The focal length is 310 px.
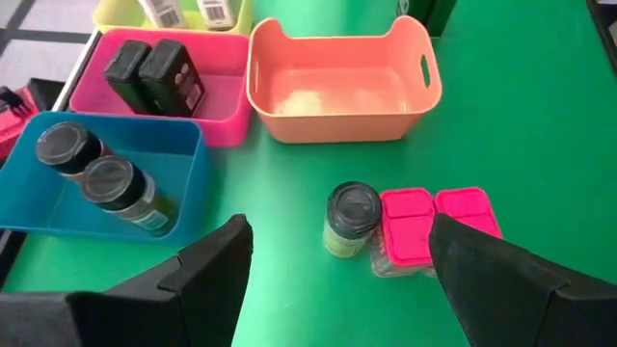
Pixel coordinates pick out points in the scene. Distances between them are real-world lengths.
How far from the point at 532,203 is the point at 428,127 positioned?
5.99 inches

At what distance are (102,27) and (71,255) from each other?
10.98 inches

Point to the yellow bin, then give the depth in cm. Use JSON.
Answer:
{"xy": [241, 14], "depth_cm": 39.6}

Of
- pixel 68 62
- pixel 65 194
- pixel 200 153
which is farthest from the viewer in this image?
pixel 68 62

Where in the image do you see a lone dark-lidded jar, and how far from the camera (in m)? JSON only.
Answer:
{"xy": [352, 221], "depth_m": 0.246}

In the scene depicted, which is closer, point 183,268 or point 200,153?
point 183,268

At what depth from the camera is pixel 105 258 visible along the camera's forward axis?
34.2cm

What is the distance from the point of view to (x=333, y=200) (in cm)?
25.3

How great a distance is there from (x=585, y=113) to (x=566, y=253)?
0.702 ft

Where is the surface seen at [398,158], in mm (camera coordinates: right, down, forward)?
(109, -23, 392)

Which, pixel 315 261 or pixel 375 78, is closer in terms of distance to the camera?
pixel 315 261

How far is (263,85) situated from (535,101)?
377 mm

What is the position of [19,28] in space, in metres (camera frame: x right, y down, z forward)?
(-1.569, -0.801, 1.669)

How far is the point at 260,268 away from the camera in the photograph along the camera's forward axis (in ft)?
1.105

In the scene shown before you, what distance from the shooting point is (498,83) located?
1.466 feet

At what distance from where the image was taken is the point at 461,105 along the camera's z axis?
0.428 meters

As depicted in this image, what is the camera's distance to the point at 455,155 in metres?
0.394

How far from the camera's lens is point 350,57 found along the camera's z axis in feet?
1.404

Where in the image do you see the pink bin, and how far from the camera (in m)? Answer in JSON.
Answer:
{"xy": [217, 96], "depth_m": 0.425}

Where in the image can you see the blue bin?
(183, 165)

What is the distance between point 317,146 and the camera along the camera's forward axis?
15.65 inches
